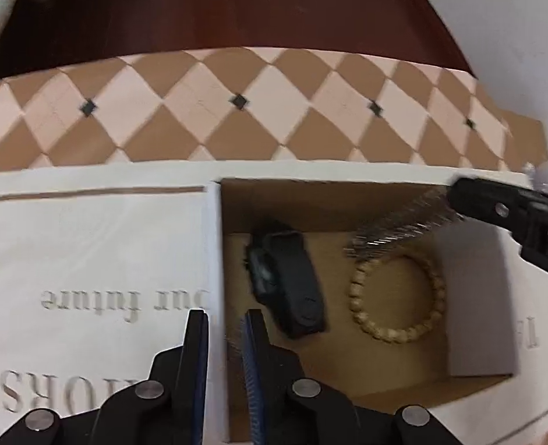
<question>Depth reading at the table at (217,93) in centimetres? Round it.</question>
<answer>27 centimetres</answer>
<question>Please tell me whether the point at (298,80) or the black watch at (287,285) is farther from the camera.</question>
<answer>the point at (298,80)</answer>
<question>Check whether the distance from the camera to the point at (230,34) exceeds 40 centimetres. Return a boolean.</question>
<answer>true</answer>
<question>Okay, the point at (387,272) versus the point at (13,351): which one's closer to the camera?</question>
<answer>the point at (13,351)</answer>
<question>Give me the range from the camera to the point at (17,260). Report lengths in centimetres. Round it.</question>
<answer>20 centimetres</answer>
